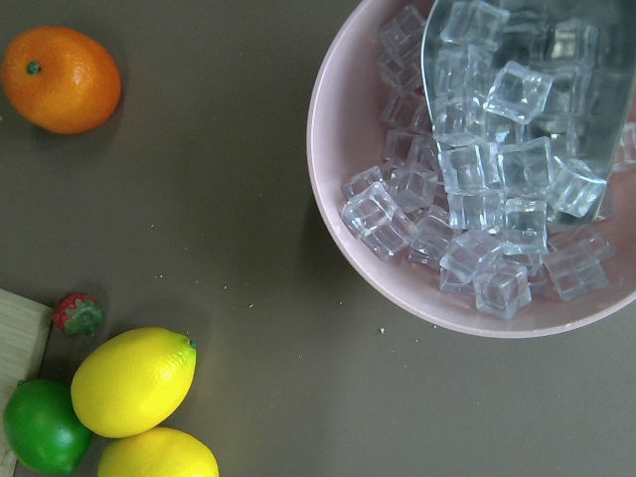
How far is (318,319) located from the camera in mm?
340

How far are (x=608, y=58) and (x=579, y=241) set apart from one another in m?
0.093

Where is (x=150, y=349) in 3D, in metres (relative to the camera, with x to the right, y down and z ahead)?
(-0.113, 0.075, 0.307)

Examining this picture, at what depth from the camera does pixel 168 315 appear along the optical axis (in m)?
0.353

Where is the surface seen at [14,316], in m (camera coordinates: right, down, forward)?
(-0.235, 0.061, 0.353)

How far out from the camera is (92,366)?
0.304m

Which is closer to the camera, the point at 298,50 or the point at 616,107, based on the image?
the point at 616,107

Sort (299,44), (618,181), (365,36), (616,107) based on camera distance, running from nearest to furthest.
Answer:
(616,107), (365,36), (618,181), (299,44)

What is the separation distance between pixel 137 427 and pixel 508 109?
29.7 cm

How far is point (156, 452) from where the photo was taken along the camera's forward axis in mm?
306

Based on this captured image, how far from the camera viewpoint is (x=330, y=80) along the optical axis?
24.2 centimetres

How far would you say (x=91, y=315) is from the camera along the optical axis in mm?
341

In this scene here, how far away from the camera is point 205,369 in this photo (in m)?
0.351

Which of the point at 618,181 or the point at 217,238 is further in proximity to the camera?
the point at 217,238

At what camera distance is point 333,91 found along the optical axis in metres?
0.249

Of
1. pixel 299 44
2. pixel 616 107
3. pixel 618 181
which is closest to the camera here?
pixel 616 107

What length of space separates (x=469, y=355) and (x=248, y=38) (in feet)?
0.920

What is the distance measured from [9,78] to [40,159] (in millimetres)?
74

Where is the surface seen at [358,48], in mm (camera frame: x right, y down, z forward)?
(21, -104, 252)

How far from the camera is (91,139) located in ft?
1.167

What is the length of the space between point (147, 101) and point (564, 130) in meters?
0.285

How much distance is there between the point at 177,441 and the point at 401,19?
0.306m

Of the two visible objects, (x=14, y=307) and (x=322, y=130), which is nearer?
(x=322, y=130)
